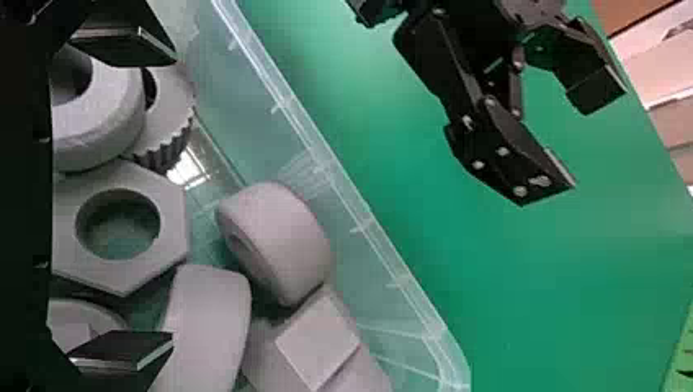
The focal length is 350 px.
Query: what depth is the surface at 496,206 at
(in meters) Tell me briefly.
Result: The surface at 496,206 has a depth from the camera of 0.508 m.
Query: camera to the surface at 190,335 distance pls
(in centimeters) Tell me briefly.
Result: The z-distance from the camera to the surface at 190,335 is 21.3 cm.
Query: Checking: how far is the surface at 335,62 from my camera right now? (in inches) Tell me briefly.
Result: In camera coordinates, the surface at 335,62 has a depth of 16.9 in.
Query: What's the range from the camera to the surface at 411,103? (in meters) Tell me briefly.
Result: From the viewpoint of this photo, the surface at 411,103 is 0.470 m away.
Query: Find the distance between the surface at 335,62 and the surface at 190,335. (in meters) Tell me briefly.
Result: As the crow flies, the surface at 335,62 to the surface at 190,335 is 0.340 m.
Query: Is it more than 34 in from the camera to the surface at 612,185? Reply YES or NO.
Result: NO.
